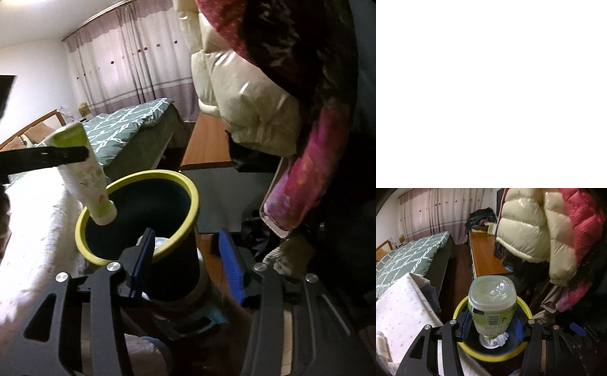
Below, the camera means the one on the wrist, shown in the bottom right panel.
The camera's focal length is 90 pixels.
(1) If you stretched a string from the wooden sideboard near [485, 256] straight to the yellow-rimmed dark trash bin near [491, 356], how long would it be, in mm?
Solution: Close to 730 mm.
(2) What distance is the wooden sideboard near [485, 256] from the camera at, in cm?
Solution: Looks like 75.9 cm.
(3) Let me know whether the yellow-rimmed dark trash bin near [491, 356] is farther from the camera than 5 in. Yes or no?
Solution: Yes
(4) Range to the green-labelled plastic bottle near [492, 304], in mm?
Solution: I'd say 77 mm.
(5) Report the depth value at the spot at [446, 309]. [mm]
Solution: I'd say 1033 mm.
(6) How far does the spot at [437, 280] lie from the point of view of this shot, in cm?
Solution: Close to 87.1 cm.
